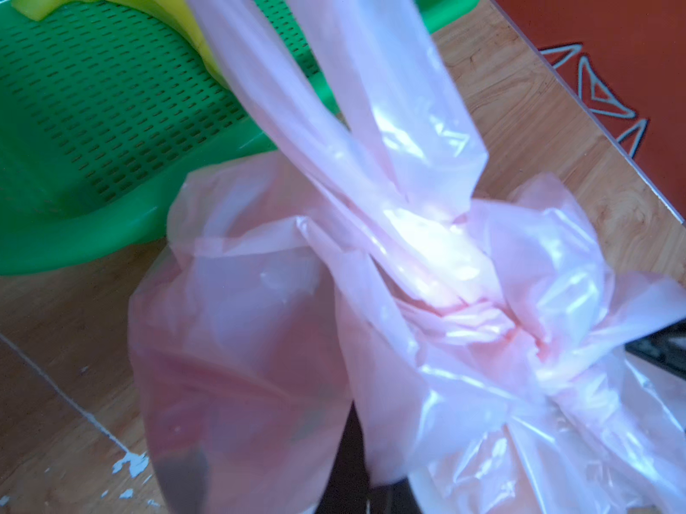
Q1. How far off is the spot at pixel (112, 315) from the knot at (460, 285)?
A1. Roughly 21.2 centimeters

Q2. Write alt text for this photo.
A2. A tied, translucent plastic bag beside a plastic basket on a wood-look surface.

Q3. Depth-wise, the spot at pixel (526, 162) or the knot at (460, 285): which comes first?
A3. The knot at (460, 285)

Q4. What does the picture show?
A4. It shows a close-up of a pink plastic bag tied shut, with a green basket holding something yellow behind it on a wood-look surface.

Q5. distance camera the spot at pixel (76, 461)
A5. Roughly 17.3 centimeters

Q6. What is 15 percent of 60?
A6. 15 percent of 60 is 9.

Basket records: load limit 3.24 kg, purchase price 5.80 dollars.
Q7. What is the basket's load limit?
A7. 3.24 kg

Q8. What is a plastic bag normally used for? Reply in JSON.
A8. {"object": "plastic bag", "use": "carrying or storing items"}

